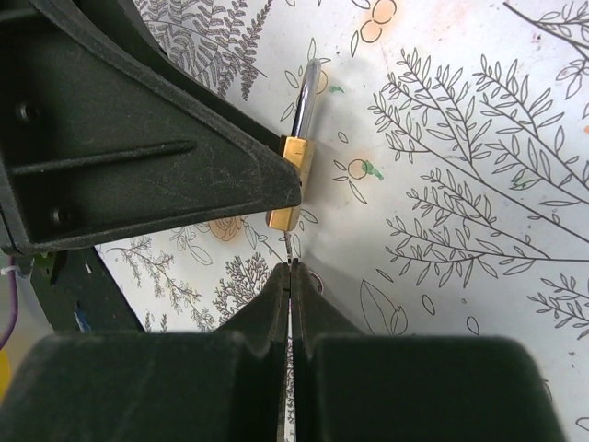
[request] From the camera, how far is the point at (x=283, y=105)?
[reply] Somewhere near 16.3 centimeters.
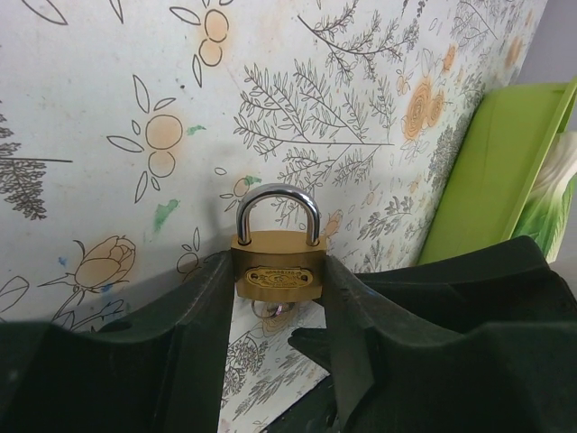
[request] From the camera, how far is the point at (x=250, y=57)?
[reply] Somewhere near 12.3 centimeters.
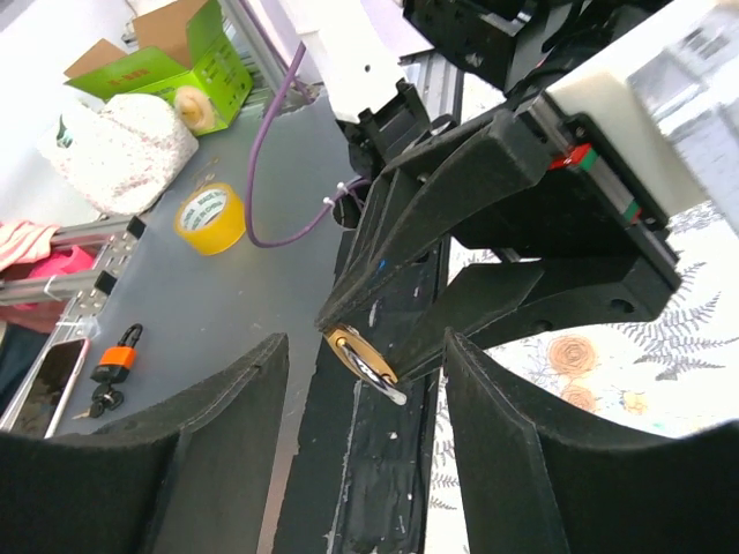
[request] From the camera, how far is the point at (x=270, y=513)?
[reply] Somewhere near 39.9 centimeters.
